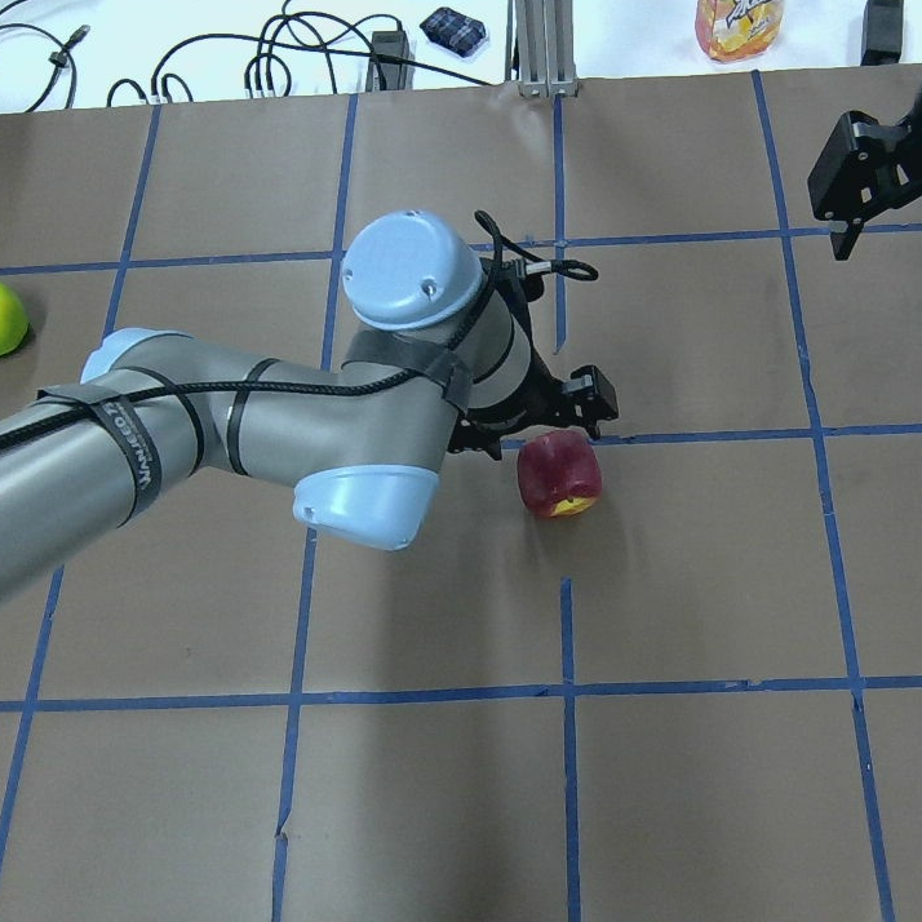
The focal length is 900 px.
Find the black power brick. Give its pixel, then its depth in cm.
(388, 43), 121.2 cm
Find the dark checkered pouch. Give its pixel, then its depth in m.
(462, 35), 1.204 m
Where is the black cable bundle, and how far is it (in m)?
(313, 39), 1.226 m
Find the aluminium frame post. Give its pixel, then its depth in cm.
(539, 26), 97.8 cm
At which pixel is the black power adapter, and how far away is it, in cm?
(883, 17), 114.2 cm
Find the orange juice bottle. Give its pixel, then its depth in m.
(730, 26), 1.136 m
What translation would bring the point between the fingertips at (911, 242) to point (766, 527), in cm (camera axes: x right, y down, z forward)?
-2.5, 20.1, 26.8
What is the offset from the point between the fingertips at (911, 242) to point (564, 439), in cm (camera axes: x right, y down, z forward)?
-21.3, 12.0, 23.8
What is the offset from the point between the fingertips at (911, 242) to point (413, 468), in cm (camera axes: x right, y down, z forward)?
-30.6, 14.2, -5.3
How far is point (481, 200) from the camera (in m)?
1.01
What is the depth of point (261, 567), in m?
0.85
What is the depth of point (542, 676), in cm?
79.3
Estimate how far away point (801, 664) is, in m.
0.78
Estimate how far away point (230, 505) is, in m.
0.87
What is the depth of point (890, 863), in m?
0.72
